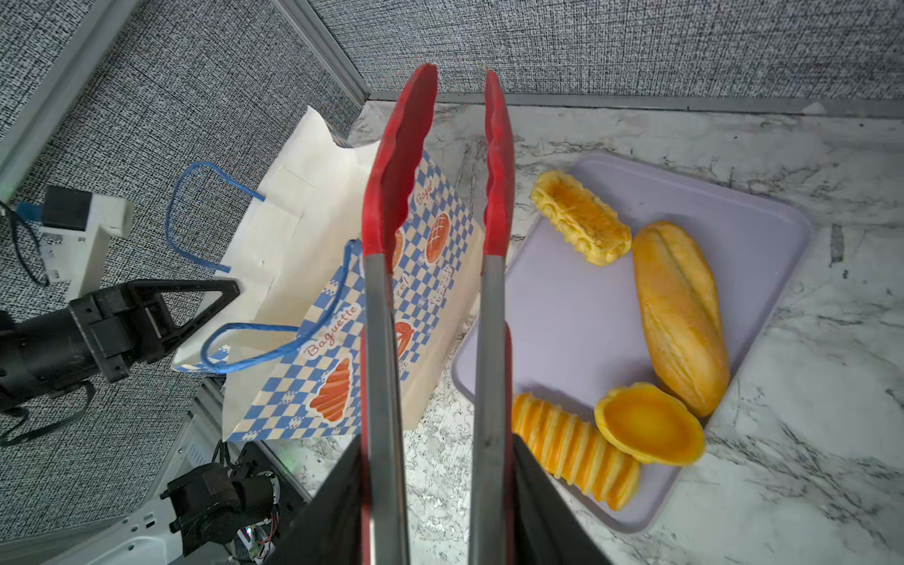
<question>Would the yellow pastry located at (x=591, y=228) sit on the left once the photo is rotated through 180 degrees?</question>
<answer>yes</answer>
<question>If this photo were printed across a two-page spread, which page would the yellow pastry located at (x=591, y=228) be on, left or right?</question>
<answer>right</answer>
